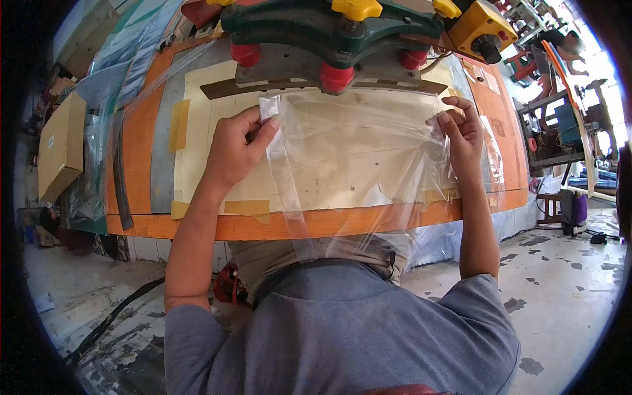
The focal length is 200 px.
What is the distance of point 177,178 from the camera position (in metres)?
0.307

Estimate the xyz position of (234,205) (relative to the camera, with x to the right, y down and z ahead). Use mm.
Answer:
(-149, 23, 315)

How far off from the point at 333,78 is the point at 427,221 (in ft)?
0.950

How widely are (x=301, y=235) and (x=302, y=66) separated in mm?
249

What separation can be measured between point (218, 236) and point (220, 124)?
19.1 cm

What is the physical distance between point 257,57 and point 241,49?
0.084ft

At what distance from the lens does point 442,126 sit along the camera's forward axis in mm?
271

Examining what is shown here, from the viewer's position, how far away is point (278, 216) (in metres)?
0.319

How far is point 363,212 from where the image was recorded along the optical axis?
1.067 feet

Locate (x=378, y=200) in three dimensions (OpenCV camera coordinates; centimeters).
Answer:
(9.0, 1.4, 32.2)

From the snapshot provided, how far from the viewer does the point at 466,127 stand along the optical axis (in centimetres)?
26.3

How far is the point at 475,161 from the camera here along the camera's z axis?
269 millimetres

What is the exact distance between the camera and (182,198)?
30.7 cm

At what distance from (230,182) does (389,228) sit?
0.858 feet

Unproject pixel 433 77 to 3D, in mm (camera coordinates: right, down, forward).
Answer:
(241, -252, 345)

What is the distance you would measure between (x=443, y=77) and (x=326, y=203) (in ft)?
1.287

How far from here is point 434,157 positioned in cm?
30.5

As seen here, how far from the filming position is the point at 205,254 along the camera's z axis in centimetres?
27.3
